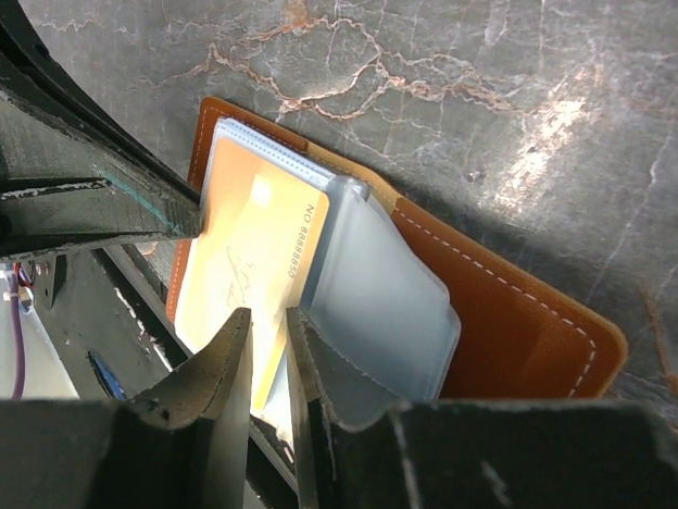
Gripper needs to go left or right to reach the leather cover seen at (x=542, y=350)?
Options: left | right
right
